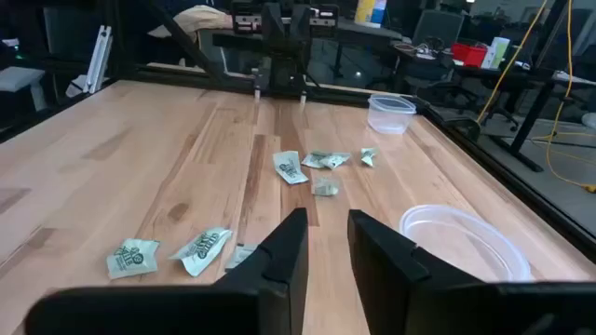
Pixel (420,127) closer than 100 centimetres to the lens?
A) No
B) Yes
=> B
Pixel (473,84) closer than 170 centimetres to the lens?
A) No
B) Yes
=> A
Pixel (62,140) closer than 90 centimetres to the lens?
A) Yes
B) No
=> A
Pixel (114,100) closer than 33 centimetres to the lens?
A) No
B) Yes
=> A
Pixel (88,46) closer than 50 centimetres to the lens?
A) No
B) Yes
=> A
Pixel (127,204) closer than 62 centimetres to the lens?
A) No
B) Yes
=> B
How far does pixel (80,199) sit from pixel (62,140)?
A) 10.8 centimetres
B) 16.1 centimetres
=> B
